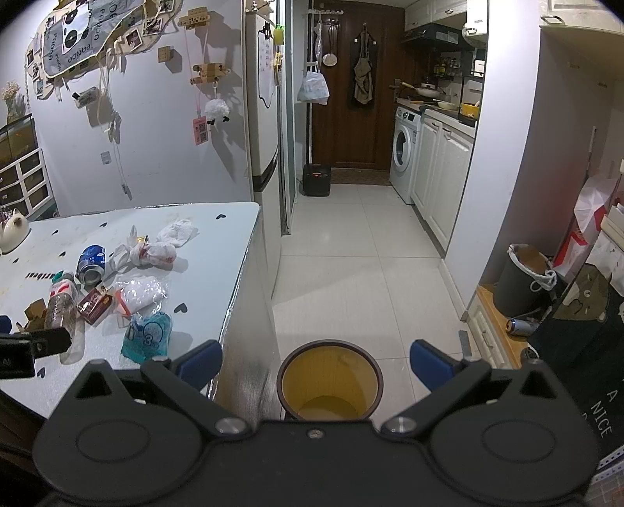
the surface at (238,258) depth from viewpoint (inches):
23.2
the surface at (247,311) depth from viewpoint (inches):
23.2
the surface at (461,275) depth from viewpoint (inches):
57.8
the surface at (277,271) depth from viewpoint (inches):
67.1
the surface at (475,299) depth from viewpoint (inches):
50.8
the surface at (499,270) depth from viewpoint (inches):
47.0
